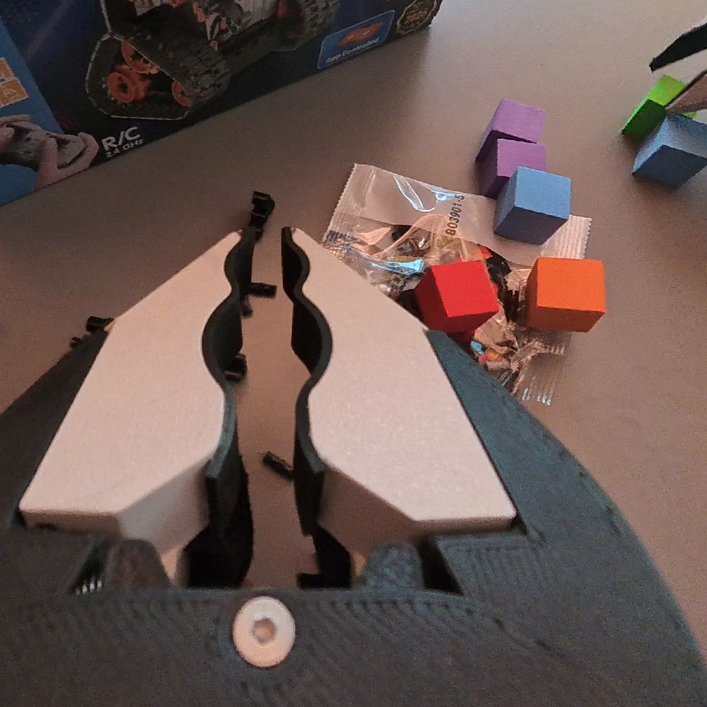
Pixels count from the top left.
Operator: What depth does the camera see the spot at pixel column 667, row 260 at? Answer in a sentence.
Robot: Relative to the camera, the spot at pixel column 667, row 260 sits at a depth of 0.289 meters.
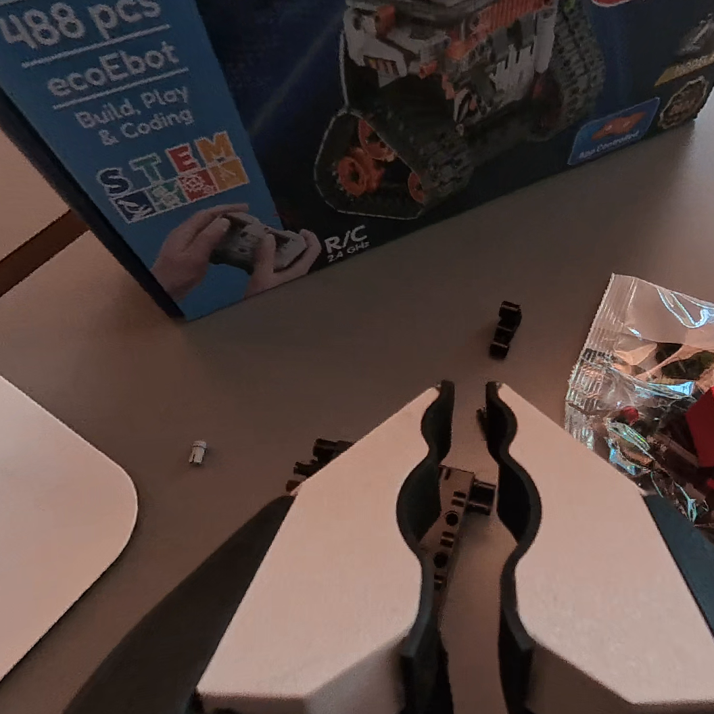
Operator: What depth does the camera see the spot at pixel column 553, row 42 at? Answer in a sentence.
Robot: Relative to the camera, the spot at pixel column 553, row 42 sits at a depth of 0.240 meters.
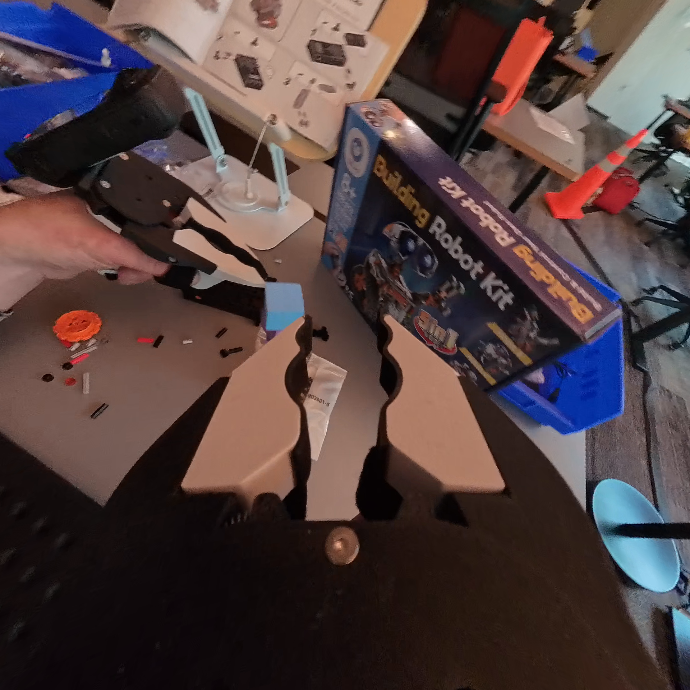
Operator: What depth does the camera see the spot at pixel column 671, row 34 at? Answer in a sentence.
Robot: Relative to the camera, the spot at pixel column 671, row 34 sits at a depth of 4.074 meters.
